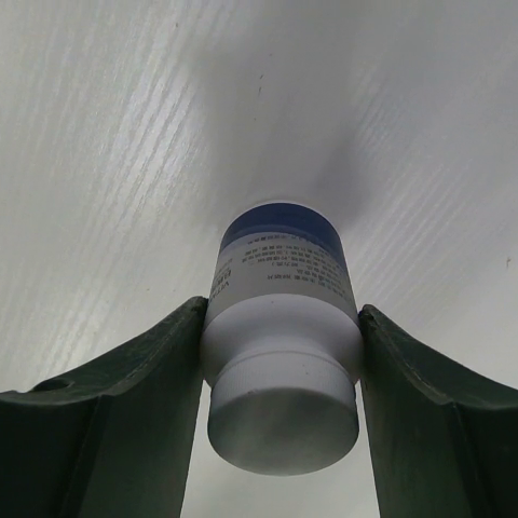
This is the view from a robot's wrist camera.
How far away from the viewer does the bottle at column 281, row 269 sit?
Approximately 12.4 cm.
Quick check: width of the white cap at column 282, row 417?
Probably around 3.5 cm.
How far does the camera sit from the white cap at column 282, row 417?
The white cap at column 282, row 417 sits about 10.2 cm away.
